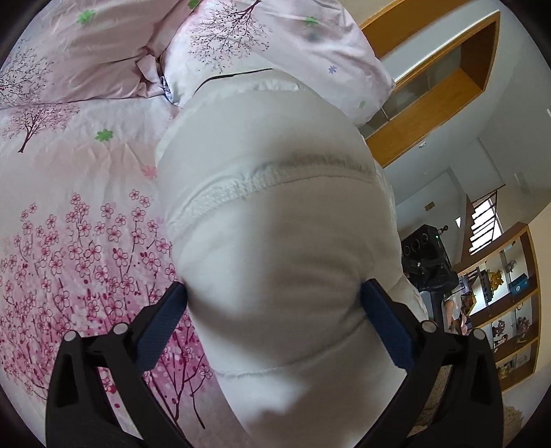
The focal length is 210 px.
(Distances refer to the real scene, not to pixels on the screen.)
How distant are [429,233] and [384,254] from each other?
251 mm

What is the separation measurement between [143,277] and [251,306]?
114 mm

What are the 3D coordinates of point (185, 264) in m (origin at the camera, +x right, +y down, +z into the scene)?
(-0.052, 0.023, 0.116)

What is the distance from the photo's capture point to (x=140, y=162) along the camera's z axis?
0.19 metres

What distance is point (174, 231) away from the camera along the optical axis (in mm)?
127

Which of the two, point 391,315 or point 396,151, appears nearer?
point 391,315

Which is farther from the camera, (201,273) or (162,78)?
(162,78)

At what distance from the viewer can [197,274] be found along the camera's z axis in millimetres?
108

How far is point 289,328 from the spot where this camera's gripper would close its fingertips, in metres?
0.04

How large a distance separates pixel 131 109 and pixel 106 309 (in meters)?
0.26

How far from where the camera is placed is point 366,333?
0.09 m

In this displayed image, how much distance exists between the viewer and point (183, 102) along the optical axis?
0.894ft

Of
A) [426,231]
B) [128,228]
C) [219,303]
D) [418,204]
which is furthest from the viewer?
[418,204]

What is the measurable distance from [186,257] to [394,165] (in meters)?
1.77

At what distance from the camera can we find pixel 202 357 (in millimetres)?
137

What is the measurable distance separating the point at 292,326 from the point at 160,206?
0.573 feet

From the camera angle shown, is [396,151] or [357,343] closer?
[357,343]

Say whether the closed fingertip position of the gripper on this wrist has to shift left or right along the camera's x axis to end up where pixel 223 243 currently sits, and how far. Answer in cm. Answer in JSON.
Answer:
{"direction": "left", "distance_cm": 2.6}

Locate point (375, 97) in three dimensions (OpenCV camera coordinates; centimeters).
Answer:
(25.5, -32.2, 41.8)

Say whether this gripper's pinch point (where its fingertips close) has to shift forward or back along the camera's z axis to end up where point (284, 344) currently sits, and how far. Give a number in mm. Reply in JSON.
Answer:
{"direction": "back", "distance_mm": 42}

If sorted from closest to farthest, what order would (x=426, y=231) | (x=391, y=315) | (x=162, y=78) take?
(x=391, y=315)
(x=162, y=78)
(x=426, y=231)

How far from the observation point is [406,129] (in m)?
1.20

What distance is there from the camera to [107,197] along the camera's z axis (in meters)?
0.15

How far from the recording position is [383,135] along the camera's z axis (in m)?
1.34

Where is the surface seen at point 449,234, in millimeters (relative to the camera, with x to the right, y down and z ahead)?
(3095, 169, 2781)

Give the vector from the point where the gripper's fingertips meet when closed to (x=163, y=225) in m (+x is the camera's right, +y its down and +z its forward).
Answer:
(-0.109, -0.034, 0.056)

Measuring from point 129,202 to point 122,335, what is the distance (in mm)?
149
